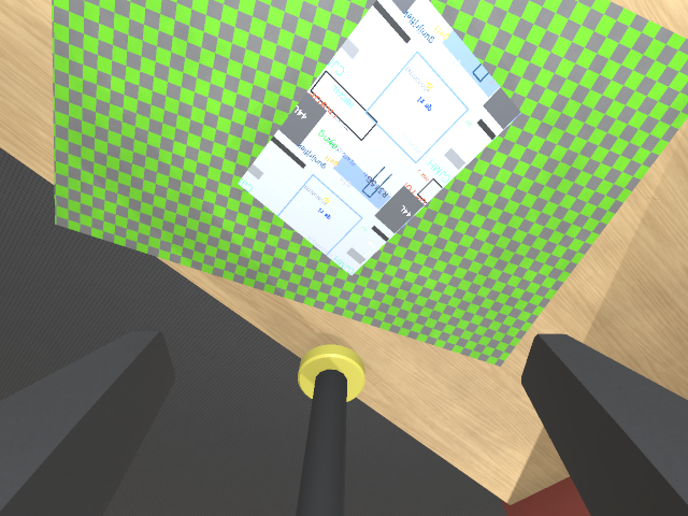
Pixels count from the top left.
- 3D distance between pixel 547,233 and the book at 380,132: 217 mm
- pixel 444,98 to pixel 328,249 straight line: 183 mm
- closer to camera (the book at 380,132 vs pixel 0,285): The book at 380,132
- pixel 547,233 distance to camera: 365 mm
- depth to pixel 328,249: 363 mm
